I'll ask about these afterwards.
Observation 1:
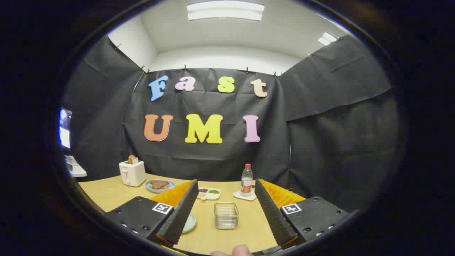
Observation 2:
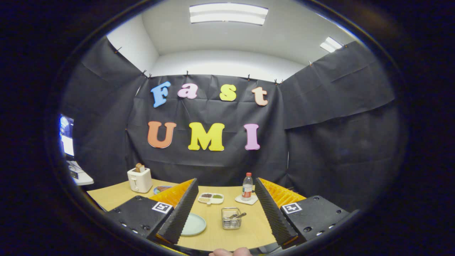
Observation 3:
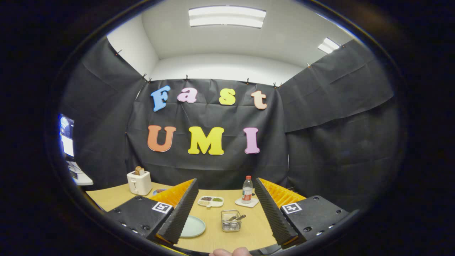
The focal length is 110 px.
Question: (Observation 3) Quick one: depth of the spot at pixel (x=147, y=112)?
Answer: 104.2 cm.

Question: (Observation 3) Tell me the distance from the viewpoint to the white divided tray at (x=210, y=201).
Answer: 58.3 cm.

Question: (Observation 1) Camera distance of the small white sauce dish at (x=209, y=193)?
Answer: 55.6 cm.

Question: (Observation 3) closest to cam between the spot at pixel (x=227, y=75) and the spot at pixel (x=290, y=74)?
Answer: The spot at pixel (x=227, y=75).

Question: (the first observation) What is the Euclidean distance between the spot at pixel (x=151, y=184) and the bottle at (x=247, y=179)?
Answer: 56.7 cm.

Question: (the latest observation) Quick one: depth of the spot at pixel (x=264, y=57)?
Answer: 203.1 cm.

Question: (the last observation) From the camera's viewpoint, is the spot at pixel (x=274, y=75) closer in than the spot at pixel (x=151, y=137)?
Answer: No.

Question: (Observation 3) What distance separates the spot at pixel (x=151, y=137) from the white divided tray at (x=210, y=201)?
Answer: 90.7 cm.

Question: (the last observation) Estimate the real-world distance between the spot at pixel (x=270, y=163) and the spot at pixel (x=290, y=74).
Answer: 216.2 cm.

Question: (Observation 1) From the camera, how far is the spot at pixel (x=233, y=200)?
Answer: 48.8 cm.

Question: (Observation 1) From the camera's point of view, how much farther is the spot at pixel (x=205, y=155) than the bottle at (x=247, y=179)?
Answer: 43.9 cm.

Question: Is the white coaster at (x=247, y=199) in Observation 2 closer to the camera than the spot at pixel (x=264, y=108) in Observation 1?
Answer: Yes.

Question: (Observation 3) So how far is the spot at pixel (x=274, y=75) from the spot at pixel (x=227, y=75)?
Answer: 93.7 cm.

